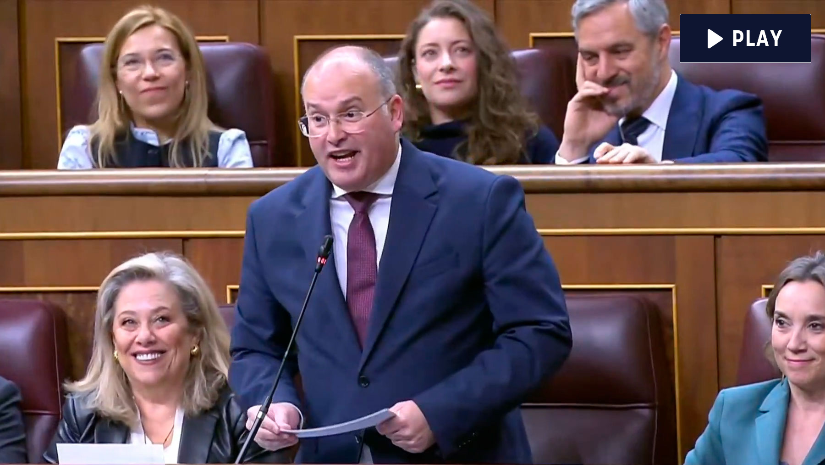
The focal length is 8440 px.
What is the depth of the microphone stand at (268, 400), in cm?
1391.7
